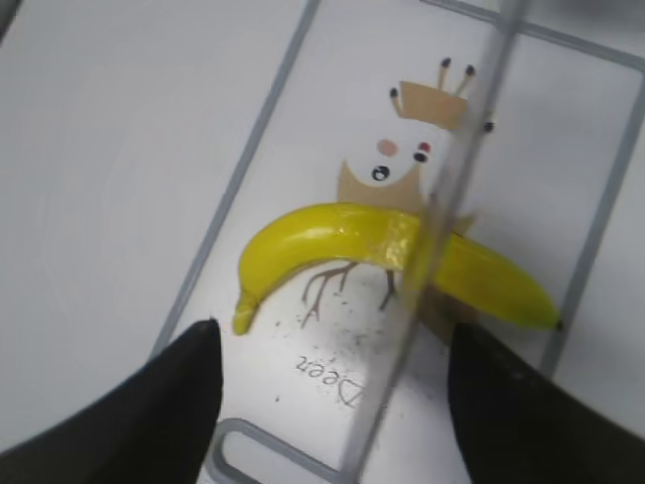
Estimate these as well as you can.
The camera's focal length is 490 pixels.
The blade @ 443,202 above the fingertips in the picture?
yes
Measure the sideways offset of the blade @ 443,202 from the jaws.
70 millimetres right
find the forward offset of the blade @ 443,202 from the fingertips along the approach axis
191 millimetres
